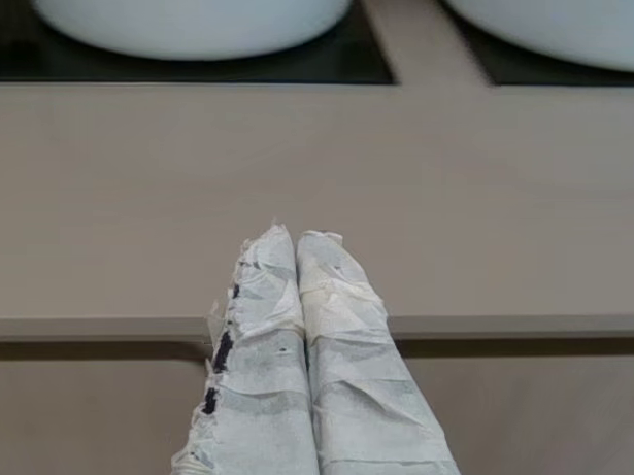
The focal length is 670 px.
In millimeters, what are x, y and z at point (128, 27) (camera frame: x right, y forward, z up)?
(-159, 565, 176)

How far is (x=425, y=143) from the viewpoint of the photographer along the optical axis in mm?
534

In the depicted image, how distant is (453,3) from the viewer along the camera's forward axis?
0.716 meters

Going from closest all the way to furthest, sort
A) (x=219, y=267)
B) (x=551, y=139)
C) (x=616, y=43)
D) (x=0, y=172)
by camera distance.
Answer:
(x=219, y=267) < (x=0, y=172) < (x=551, y=139) < (x=616, y=43)

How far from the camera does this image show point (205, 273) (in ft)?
1.326

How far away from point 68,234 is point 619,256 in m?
0.352

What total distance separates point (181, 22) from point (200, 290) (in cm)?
27.0

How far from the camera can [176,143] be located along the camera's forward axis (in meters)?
0.503

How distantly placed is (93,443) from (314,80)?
347mm

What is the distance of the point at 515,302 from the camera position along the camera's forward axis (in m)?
0.415

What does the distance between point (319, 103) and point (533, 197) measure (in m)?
0.184

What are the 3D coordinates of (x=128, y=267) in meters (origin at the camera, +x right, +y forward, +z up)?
(-0.115, 0.400, -0.018)

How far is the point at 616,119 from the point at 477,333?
27.8cm

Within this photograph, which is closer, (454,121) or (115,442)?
(115,442)

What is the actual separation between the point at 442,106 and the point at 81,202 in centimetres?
30.4

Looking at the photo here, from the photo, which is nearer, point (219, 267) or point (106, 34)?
point (219, 267)

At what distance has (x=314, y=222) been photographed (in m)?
0.450

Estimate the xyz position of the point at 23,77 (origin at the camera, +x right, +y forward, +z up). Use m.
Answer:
(-0.247, 0.555, 0.135)

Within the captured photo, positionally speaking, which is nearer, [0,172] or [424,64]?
[0,172]

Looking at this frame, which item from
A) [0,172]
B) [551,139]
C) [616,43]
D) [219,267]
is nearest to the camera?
[219,267]

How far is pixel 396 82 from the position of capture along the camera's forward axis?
600mm

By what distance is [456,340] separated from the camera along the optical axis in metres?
0.415

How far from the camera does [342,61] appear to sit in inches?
24.54
